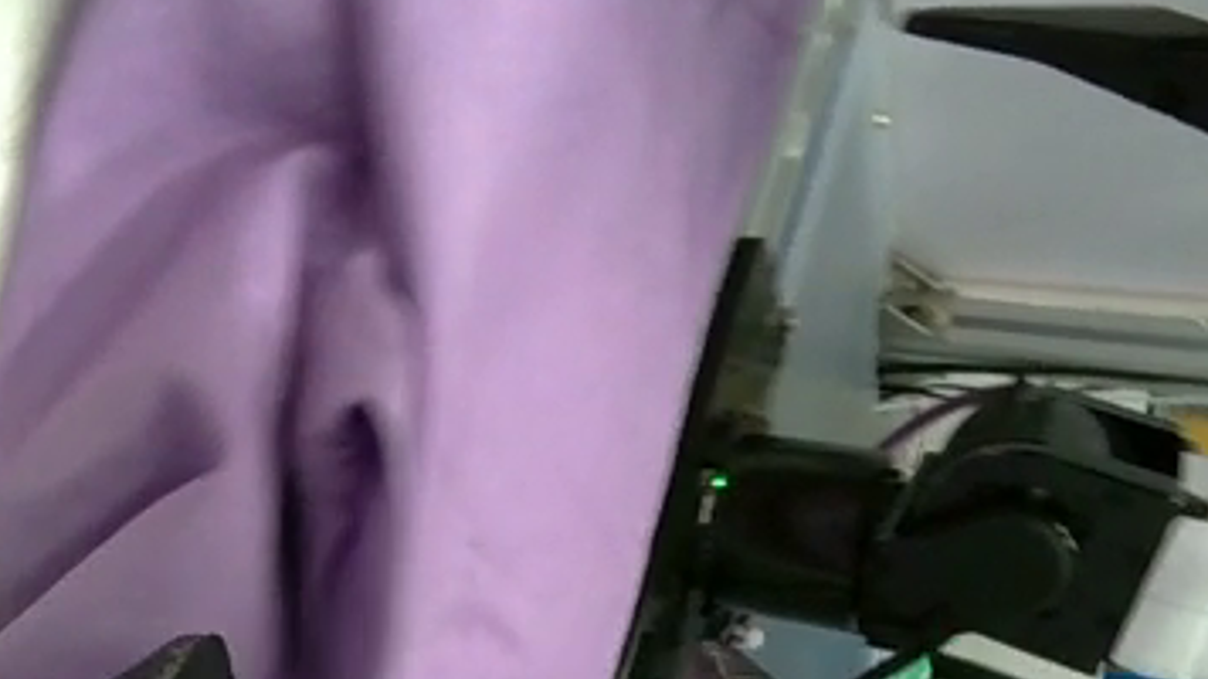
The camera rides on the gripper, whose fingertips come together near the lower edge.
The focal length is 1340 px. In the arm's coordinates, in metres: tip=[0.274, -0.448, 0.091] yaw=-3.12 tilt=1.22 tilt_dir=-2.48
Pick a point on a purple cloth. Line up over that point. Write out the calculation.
Purple cloth: pixel (408, 120)
Spot straight below the gripper: (85, 604)
Error right in the picture: about 0.050 m
Error up in the picture: about 0.060 m
Picture right, in the arm's axes = (cos(yaw), sin(yaw)) = (cos(-3.12), sin(-3.12)) = (-1.000, -0.022)
Picture up, in the arm's axes = (-sin(yaw), cos(yaw)) = (0.022, -1.000)
Move = error right * picture right + error up * picture up = 0.050 * (-1.000, -0.022) + 0.060 * (0.022, -1.000) = (-0.049, -0.061) m
Target = tip + move = (0.274, -0.448) + (-0.049, -0.061) = (0.225, -0.509) m
Length of the move = sqrt((-0.049)^2 + (-0.061)^2) = 0.078 m
Lined up to begin with (within 0.02 m)? 0.078 >= 0.02, so no
